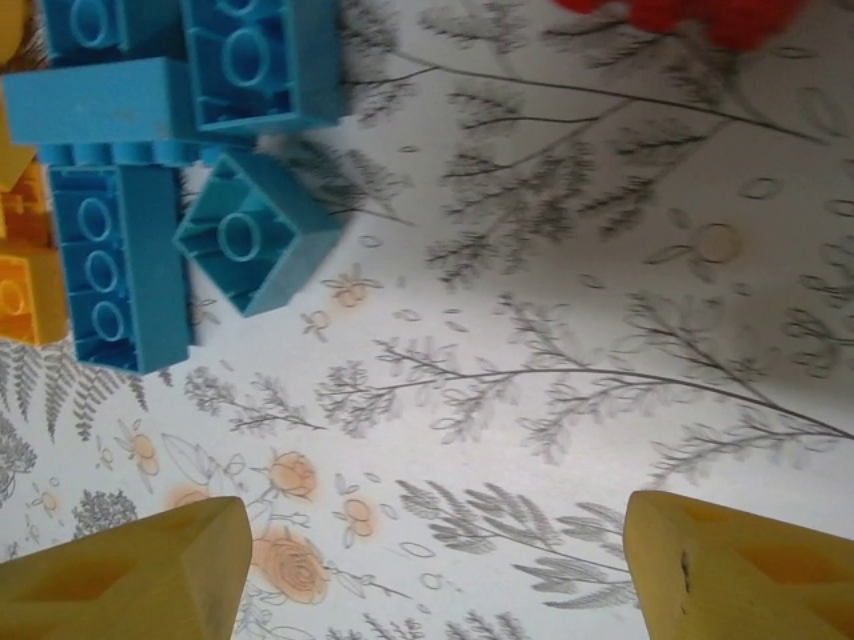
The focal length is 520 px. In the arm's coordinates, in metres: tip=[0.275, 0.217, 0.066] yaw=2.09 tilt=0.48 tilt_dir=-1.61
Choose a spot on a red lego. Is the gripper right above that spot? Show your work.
Red lego: pixel (739, 23)
Spot straight below the gripper: (515, 414)
Offset right in the picture ≈ 0.045 m
Offset up in the picture ≈ 0.087 m
Picture right, in the arm's axes = (cos(yaw), sin(yaw)) = (cos(2.09), sin(2.09)) = (-0.496, 0.868)
Picture up, in the arm's axes = (-sin(yaw), cos(yaw)) = (-0.868, -0.496)
Move = offset right · picture right + offset up · picture up = 0.045 · (-0.496, 0.868) + 0.087 · (-0.868, -0.496) = (-0.098, -0.004) m
New position = tip + move = (0.275, 0.217) + (-0.098, -0.004) = (0.177, 0.213) m
Distance to move = √((-0.098)² + (-0.004)²) = 0.098 m
Lined up (within 0.02 m)? 0.098 ≥ 0.02, so no
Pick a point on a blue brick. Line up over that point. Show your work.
Blue brick: pixel (256, 232)
Spot straight below the gripper: (515, 414)
Offset right in the picture ≈ -0.063 m
Offset up in the picture ≈ 0.050 m
Picture right, in the arm's axes = (cos(yaw), sin(yaw)) = (cos(2.09), sin(2.09)) = (-0.496, 0.868)
Picture up, in the arm's axes = (-sin(yaw), cos(yaw)) = (-0.868, -0.496)
Move = offset right · picture right + offset up · picture up = -0.063 · (-0.496, 0.868) + 0.050 · (-0.868, -0.496) = (-0.012, -0.079) m
New position = tip + move = (0.275, 0.217) + (-0.012, -0.079) = (0.263, 0.138) m
Distance to move = √((-0.012)² + (-0.079)²) = 0.080 m
Lined up already (within 0.02 m)? 0.080 ≥ 0.02, so no
